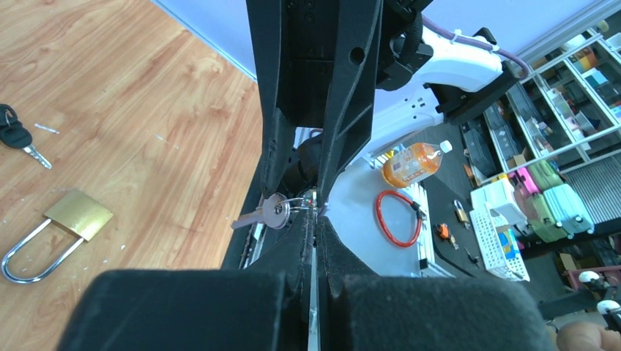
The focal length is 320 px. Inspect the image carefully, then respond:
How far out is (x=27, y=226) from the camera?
35.9cm

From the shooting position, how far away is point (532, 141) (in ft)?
13.905

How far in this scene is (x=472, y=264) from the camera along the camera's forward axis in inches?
45.77

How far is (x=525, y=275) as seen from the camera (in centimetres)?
126.1

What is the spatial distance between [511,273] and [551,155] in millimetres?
3511

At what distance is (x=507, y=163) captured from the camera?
431.8cm

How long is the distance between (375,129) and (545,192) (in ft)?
13.247

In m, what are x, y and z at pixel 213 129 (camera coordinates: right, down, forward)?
(-0.197, -0.096, 0.607)

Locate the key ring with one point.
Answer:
(296, 205)

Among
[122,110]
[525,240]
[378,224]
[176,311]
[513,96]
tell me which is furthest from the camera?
[513,96]

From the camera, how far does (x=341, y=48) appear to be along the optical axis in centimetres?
16.5

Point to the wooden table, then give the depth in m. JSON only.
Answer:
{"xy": [147, 94], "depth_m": 0.543}

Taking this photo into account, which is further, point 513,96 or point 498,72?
point 513,96

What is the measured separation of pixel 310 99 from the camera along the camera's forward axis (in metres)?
0.215

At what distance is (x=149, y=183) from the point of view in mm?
478

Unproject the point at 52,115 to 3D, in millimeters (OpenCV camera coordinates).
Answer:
(-361, -87, 427)

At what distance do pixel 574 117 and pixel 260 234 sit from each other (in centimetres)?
502.0

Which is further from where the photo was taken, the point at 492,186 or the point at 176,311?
the point at 492,186

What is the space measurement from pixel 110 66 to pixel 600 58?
553.9cm
